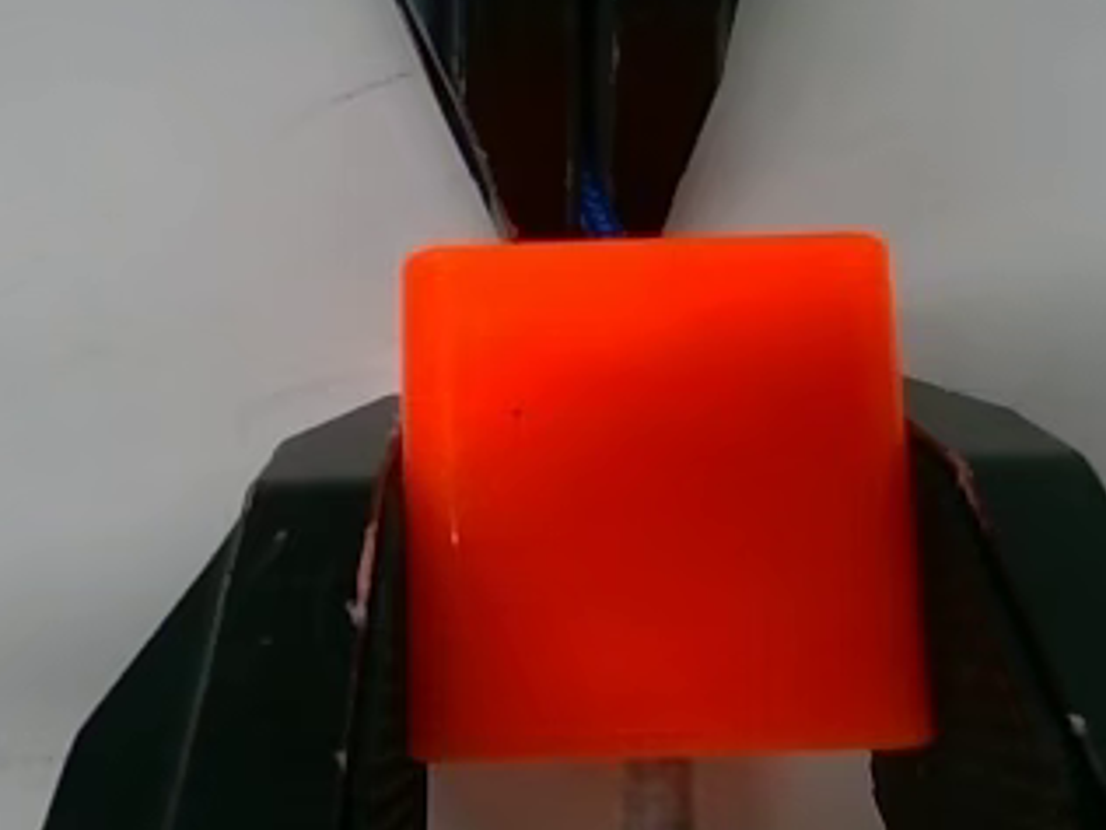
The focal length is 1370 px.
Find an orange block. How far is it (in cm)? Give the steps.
Position in the image: (656, 457)
Endpoints: (657, 243), (670, 754)
Apparent span = sqrt((670 - 657)**2 + (754 - 243)**2) = 511 px
True span ~ 2.9 cm
Depth = focal length * true span / apparent span = 1370 * 2.9 / 511 = 7.8 cm
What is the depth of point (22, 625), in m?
0.099
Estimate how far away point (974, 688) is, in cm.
6.9
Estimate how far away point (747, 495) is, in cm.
7.8
